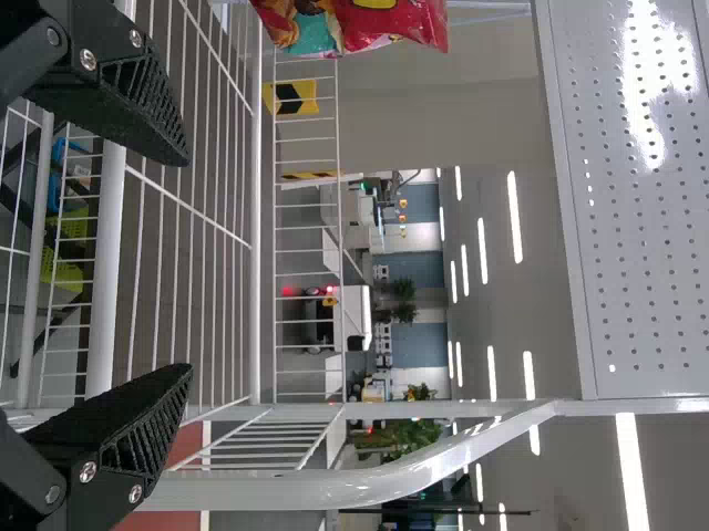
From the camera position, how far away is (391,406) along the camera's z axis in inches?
17.65

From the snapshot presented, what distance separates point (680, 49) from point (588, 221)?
0.237 m

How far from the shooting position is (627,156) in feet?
1.572

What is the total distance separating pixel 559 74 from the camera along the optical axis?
50.0cm

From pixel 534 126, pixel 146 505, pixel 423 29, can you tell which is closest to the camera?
pixel 146 505

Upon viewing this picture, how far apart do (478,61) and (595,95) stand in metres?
1.238

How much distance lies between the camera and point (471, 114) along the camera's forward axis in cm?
179.4

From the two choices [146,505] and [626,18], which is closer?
[146,505]

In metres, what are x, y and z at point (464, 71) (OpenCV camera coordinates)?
(0.385, -0.704, 1.588)

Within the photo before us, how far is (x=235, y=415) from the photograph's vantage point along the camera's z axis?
45.3 centimetres

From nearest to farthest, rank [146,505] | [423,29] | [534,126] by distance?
[146,505] → [423,29] → [534,126]

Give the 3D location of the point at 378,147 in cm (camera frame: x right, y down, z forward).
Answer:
(8.9, -54.7, 206.6)

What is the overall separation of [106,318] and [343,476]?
0.493ft

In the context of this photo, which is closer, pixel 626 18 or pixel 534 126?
pixel 626 18

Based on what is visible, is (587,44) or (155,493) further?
(587,44)

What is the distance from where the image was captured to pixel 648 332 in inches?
17.61

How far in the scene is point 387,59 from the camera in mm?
1632

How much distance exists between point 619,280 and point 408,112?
4.741 ft

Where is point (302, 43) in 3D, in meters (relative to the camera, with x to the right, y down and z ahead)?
(-0.061, -0.237, 0.466)

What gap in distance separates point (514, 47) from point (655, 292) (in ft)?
4.682

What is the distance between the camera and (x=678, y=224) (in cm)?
46.4

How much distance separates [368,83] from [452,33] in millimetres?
368

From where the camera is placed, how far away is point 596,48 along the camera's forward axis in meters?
0.503
